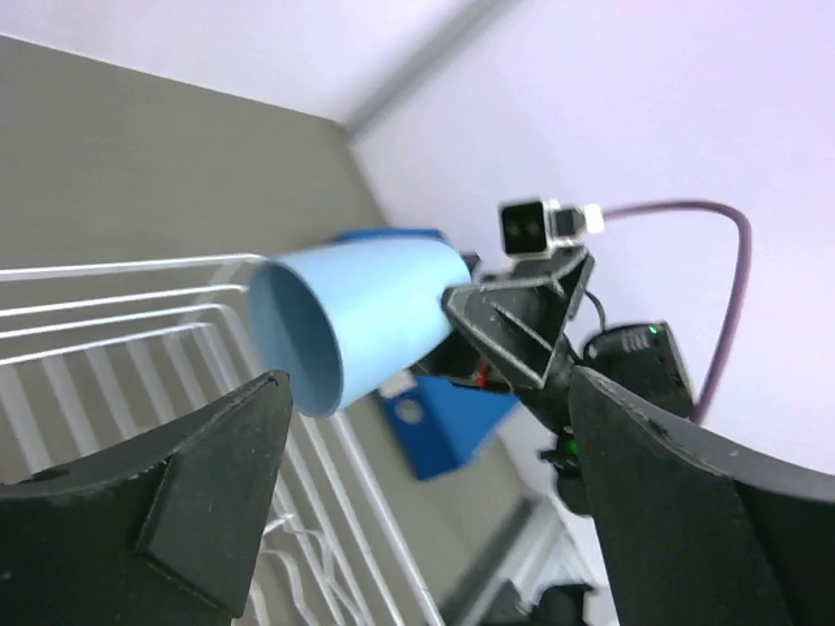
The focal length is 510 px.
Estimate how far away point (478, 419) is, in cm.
66.4
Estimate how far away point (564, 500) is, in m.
0.391
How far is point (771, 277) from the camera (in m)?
0.665
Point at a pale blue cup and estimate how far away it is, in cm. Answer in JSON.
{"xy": [343, 313], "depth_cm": 21.6}
